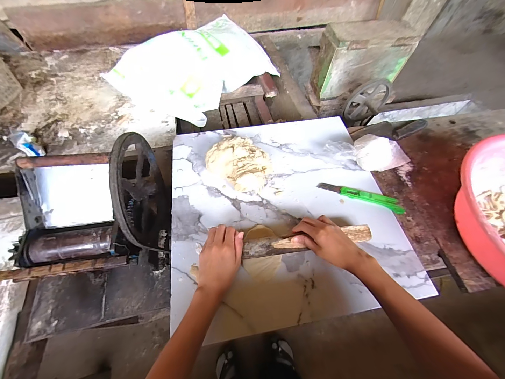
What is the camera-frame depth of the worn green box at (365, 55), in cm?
89.2
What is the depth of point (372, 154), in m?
0.50
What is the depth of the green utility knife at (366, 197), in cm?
50.4
